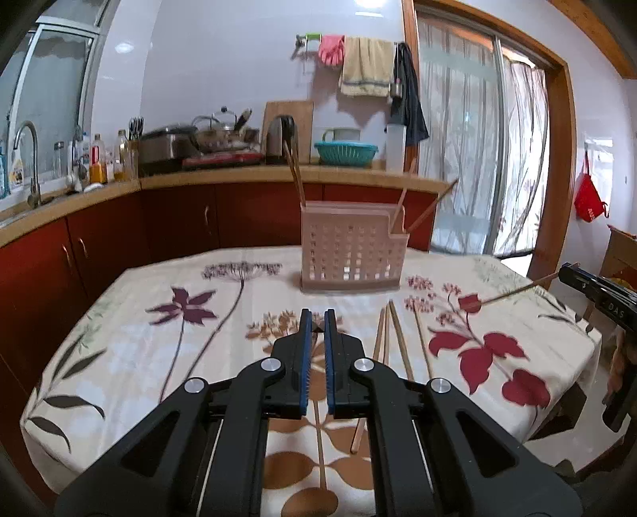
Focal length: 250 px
1. Quick one: depth of the surface at <134, 250>?
a: 0.756 m
b: 0.208 m
c: 0.396 m
a
2. I'm wondering how far the surface at <274, 431> is from the surface at <343, 82>.
a: 1.321 m
b: 0.633 m
a
3. Work out how far the surface at <274, 431> is from the camera's viewpoint.
a: 0.290 m
b: 0.115 m
c: 0.182 m
d: 0.072 m
c
